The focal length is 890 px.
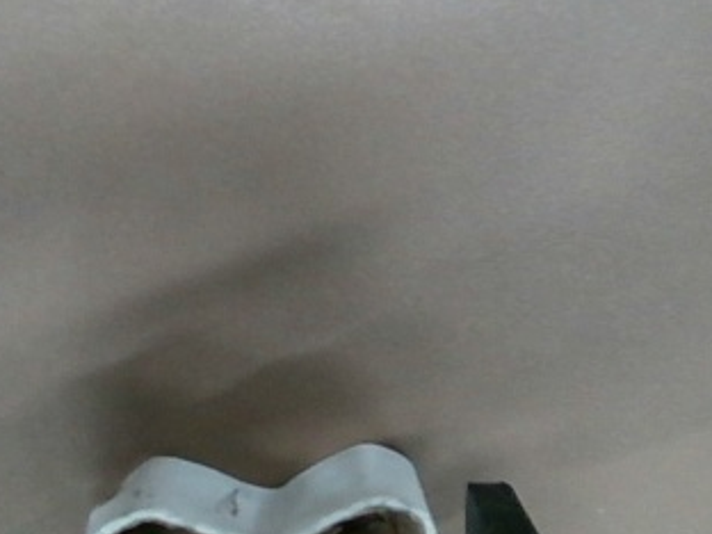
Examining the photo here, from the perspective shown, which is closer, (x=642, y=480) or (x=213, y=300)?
(x=213, y=300)

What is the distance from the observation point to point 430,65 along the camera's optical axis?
15.8cm

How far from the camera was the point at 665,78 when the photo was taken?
0.163 m

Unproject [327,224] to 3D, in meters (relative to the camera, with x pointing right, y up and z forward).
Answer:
(-0.006, 0.008, 0.164)

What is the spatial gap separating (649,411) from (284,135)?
91mm

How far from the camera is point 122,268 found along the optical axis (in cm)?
16.3

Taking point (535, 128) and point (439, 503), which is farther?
point (439, 503)

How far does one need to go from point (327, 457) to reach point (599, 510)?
0.056 meters

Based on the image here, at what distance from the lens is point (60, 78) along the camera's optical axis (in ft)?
0.495

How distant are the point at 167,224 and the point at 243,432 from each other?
0.044 m

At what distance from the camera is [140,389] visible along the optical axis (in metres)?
0.170

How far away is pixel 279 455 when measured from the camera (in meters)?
0.178

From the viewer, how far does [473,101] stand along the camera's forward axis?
0.160 metres

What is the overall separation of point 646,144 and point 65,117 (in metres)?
0.106

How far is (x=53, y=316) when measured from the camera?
0.538 feet

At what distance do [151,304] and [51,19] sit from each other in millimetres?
56

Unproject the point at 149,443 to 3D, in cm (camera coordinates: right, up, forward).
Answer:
(-4.1, -3.5, 17.4)

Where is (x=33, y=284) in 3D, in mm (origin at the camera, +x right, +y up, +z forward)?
(-61, -3, 162)

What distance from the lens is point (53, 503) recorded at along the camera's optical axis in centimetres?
17.6

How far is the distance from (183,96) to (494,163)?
0.058m
